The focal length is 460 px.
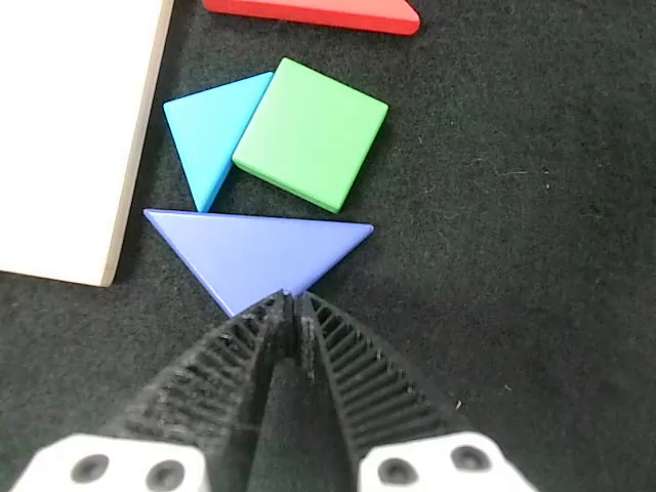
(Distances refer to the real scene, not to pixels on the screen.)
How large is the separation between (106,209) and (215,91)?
0.154 ft

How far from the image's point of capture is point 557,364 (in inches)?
5.56

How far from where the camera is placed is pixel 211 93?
137 mm

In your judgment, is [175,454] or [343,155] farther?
[343,155]

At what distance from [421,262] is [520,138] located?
1.99 inches

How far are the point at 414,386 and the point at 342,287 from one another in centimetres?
5.1

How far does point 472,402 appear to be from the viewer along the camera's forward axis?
139 mm

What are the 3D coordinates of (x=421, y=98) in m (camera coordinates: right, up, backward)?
(0.031, 0.044, -0.147)

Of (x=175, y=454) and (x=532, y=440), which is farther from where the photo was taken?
(x=532, y=440)

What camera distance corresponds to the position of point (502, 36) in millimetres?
150

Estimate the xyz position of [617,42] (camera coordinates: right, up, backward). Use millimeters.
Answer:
(96, 64, -152)

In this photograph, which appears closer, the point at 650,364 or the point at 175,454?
the point at 175,454

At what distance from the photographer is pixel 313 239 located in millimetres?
133

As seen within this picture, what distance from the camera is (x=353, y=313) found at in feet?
0.457

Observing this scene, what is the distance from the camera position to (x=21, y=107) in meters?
0.138

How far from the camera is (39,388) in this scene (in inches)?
5.20

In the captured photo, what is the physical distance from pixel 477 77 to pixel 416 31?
2.4 cm

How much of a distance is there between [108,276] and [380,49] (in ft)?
0.354

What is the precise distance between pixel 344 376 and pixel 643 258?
0.359ft

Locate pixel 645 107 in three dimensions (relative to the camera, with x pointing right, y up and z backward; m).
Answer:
(0.104, 0.042, -0.149)

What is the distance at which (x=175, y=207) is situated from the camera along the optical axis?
141 mm
